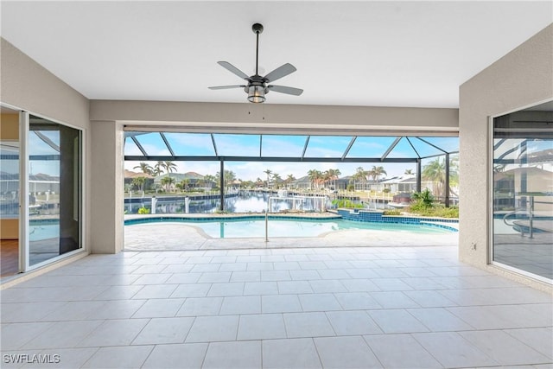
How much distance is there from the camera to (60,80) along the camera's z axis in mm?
3889

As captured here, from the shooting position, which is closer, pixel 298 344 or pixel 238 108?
pixel 298 344

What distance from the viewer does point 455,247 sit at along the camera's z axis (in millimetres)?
5035

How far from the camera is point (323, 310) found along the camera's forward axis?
8.31 ft

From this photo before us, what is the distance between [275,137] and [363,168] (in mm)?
4046

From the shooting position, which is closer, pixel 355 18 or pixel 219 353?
pixel 219 353

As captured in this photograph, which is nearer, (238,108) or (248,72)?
(248,72)

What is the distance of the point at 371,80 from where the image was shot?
12.9 feet

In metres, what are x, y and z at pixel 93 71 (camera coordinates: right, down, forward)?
(-2.63, -1.63, 3.61)

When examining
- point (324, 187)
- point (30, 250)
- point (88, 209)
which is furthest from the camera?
point (324, 187)

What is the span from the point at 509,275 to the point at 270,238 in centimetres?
409

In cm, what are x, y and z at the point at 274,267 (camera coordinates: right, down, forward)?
(-3, 128, 388)

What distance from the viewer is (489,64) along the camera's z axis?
11.6ft

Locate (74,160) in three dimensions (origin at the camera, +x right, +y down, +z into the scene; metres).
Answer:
(-3.55, -0.43, 4.41)

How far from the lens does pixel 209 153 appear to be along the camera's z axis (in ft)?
28.2

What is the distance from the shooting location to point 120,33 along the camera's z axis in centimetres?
277

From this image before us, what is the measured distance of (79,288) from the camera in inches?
122

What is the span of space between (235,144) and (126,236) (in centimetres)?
442

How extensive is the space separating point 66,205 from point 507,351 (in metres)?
5.90

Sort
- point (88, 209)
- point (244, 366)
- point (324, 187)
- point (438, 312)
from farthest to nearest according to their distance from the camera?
point (324, 187) → point (88, 209) → point (438, 312) → point (244, 366)

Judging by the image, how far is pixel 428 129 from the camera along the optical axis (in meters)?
5.17

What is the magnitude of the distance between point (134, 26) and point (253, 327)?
326cm

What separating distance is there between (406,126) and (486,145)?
60.2 inches
